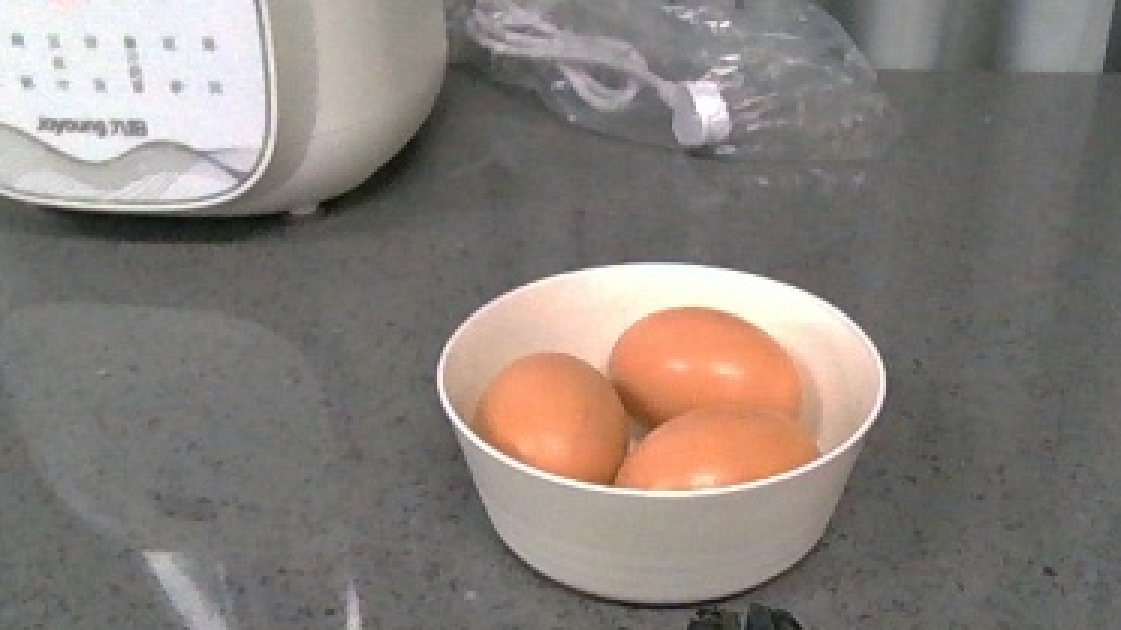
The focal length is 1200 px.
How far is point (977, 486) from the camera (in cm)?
35.4
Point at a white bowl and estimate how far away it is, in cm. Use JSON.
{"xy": [634, 547], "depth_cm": 28.6}
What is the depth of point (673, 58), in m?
0.603
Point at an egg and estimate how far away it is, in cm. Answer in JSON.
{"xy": [715, 447], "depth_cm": 29.4}
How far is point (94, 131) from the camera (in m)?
0.463
